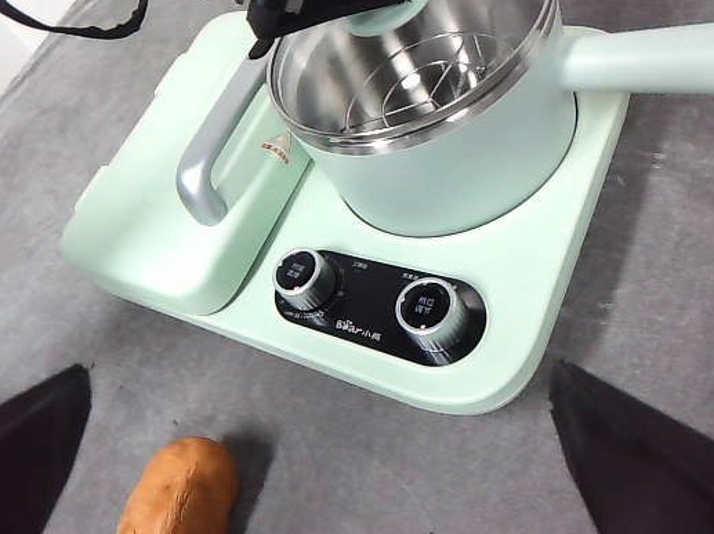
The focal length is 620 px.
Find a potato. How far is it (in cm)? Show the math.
Pixel: (177, 509)
Edges: (131, 494), (230, 518)
Size in the image = √((230 − 131)² + (518 − 494)²) = 102 px
True size ≈ 5.9 cm
Distance from the camera = focal length × true size ÷ size in the image = 620 × 5.9 ÷ 102 = 35.9 cm
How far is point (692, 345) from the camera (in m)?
0.316
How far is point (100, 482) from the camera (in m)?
0.442
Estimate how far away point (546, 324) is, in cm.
30.5
